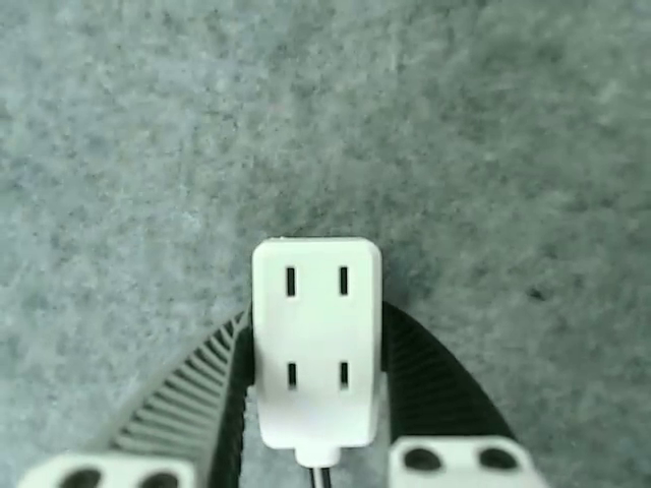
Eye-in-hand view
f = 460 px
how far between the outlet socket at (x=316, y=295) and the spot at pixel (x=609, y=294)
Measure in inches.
Straight line: 2.9 in.
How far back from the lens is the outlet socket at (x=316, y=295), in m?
Maybe 0.100 m.
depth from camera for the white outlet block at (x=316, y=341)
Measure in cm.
It's about 10.1 cm away.
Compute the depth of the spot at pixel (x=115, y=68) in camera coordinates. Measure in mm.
Looks like 100 mm.
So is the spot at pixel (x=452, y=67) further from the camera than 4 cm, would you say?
yes
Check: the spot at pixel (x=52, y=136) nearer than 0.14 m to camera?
yes
